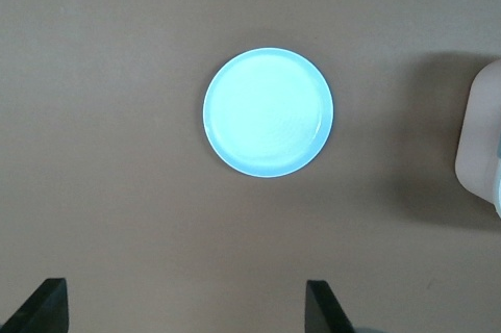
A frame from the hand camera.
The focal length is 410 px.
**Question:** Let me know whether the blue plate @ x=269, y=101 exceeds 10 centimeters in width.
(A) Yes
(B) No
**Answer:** A

